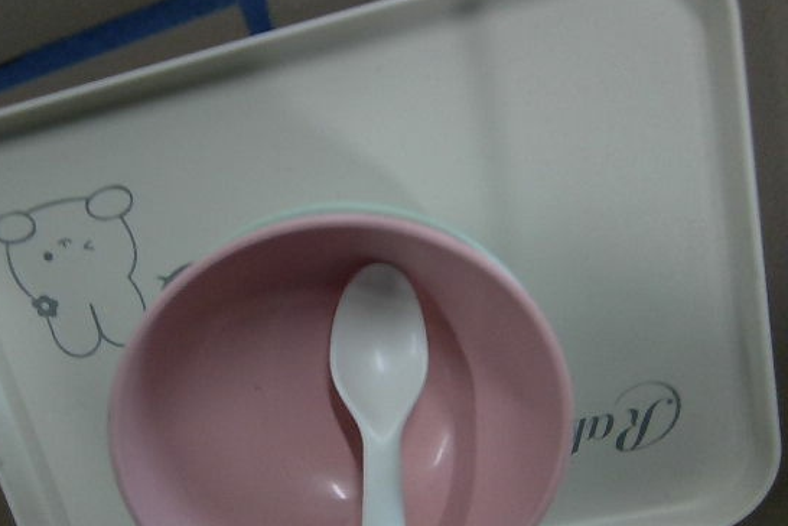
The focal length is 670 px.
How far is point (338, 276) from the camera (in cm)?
22.3
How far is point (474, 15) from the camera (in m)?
0.230
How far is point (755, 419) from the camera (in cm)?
25.6
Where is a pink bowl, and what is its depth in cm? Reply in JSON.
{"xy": [237, 445], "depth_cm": 23.2}
